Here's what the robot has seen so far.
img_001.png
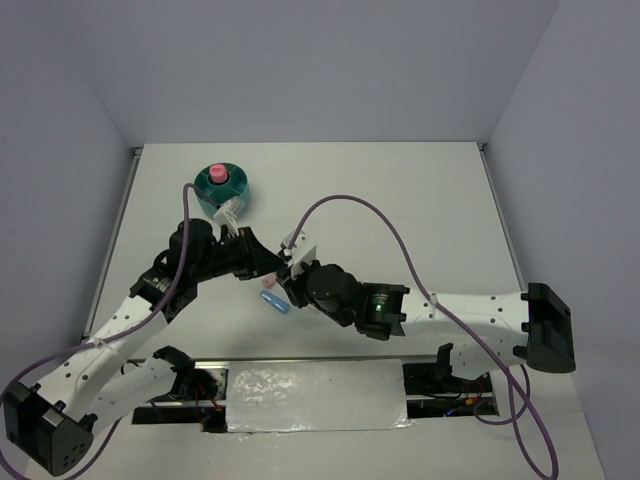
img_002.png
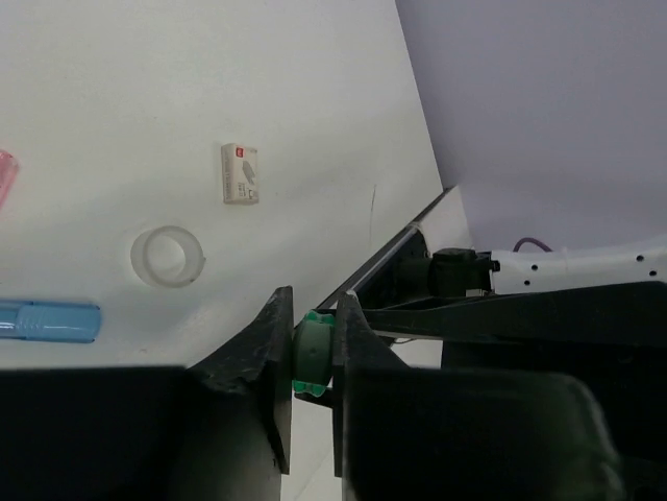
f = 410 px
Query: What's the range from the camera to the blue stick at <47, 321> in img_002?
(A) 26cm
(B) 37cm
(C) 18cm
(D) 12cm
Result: (A)
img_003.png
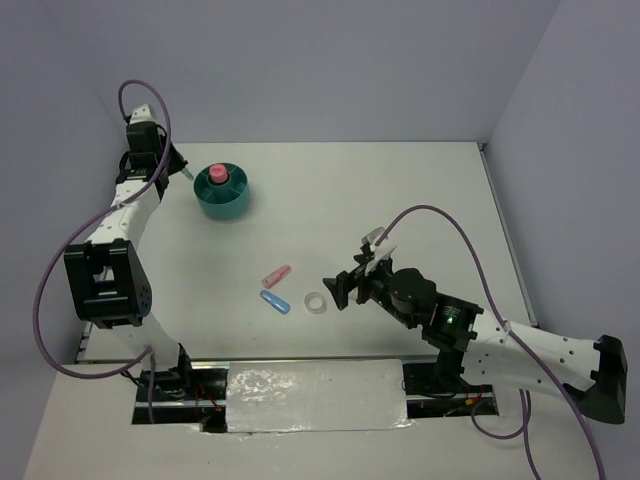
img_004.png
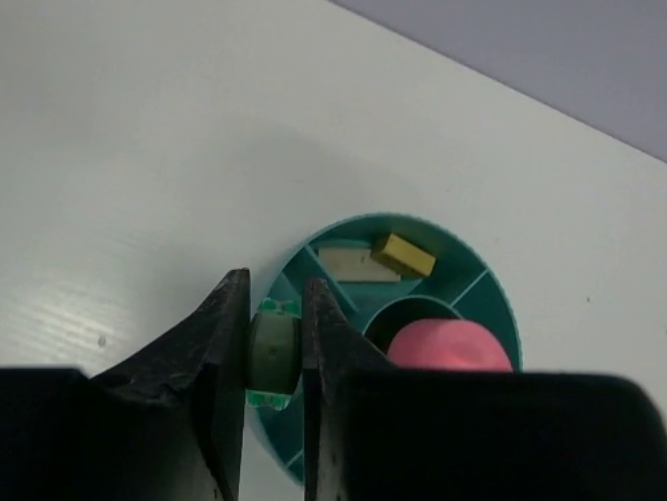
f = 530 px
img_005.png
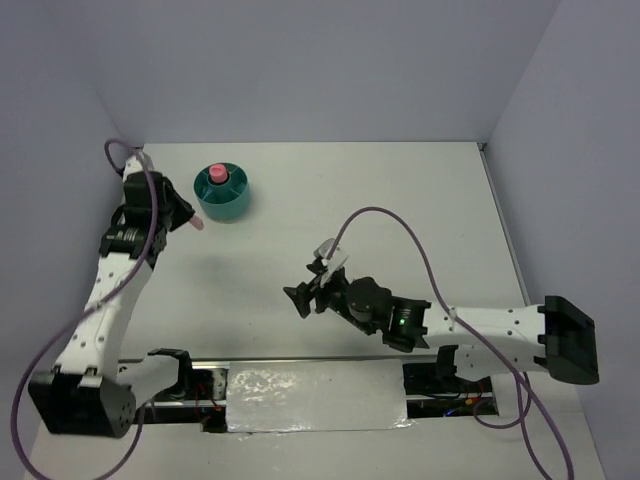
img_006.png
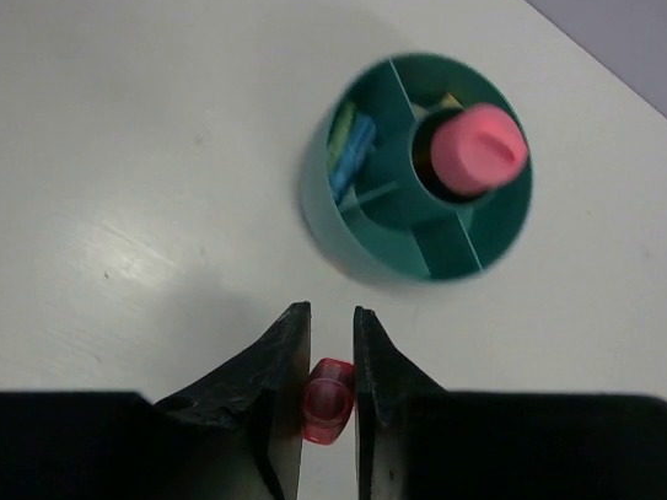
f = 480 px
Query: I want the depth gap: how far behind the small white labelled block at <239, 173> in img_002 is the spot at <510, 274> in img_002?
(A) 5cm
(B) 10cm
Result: (B)
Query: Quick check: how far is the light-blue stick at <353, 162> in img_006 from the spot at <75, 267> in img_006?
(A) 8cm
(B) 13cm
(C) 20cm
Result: (C)
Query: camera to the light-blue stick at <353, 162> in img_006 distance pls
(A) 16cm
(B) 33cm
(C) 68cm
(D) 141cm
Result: (B)
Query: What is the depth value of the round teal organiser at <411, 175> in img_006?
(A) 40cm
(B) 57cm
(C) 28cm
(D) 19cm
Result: (C)
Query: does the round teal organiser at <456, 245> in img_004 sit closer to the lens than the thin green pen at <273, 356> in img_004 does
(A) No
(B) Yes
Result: (A)
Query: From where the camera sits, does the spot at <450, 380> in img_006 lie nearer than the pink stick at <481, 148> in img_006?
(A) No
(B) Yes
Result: (A)
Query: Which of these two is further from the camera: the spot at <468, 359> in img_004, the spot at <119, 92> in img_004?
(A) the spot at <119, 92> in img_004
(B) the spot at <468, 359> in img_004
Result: (A)
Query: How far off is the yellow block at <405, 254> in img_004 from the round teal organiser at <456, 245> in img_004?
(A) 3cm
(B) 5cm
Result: (A)
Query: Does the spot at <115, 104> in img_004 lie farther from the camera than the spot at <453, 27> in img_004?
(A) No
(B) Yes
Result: (A)
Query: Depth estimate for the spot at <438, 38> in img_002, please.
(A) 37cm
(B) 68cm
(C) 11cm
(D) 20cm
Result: (B)
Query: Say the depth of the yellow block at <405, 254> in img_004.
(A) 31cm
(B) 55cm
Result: (A)
